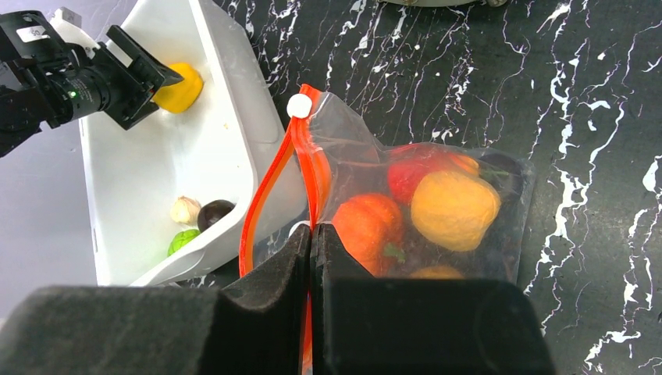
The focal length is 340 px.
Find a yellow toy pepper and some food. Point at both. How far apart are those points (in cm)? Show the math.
Yellow toy pepper: pixel (176, 97), depth ~ 60.8 cm
Food: pixel (217, 208), depth ~ 49.8 cm
Offset in the image plane ~ 22.6 cm
Depth offset = 60.8 - 49.8 = 11.0 cm
Distance = sqrt(offset in the image plane**2 + depth offset**2) = sqrt(22.6**2 + 11.0**2) = 25.1 cm
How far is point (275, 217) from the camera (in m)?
0.444
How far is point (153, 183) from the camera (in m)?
0.598
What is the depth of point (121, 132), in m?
0.598
